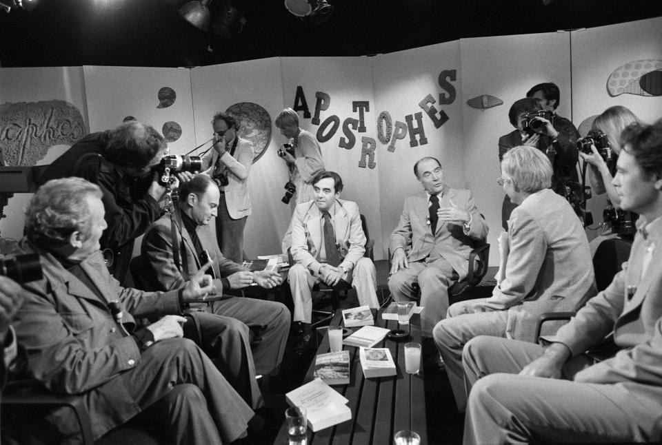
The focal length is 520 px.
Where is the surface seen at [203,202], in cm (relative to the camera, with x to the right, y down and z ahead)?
(-74, -11, 305)

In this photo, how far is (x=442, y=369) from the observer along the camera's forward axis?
10.7 ft

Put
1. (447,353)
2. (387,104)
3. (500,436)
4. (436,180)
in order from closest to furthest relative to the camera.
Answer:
(500,436), (447,353), (436,180), (387,104)

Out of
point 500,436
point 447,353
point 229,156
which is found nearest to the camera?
point 500,436

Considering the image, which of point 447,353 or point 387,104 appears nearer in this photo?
point 447,353

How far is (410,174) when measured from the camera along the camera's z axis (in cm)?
595

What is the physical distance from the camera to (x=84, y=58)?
5953mm

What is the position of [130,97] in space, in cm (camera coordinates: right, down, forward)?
(-223, -139, 582)

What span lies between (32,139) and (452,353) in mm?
5120

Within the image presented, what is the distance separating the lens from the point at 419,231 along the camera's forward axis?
4082 millimetres

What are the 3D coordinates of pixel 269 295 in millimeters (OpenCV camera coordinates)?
(-593, 705, 5031)

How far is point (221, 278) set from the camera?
3324 mm

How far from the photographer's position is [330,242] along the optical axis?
413 cm

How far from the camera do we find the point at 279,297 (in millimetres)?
4121

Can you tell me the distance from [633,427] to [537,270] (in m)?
0.96

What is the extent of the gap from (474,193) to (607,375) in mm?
4074

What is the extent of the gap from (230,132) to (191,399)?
350cm

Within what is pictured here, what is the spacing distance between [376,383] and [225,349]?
2.76 ft

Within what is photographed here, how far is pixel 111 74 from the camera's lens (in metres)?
5.72

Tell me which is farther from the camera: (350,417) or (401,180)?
(401,180)

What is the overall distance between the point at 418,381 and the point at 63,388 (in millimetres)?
1341

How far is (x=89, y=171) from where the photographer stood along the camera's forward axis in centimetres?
266

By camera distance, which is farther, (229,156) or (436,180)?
(229,156)
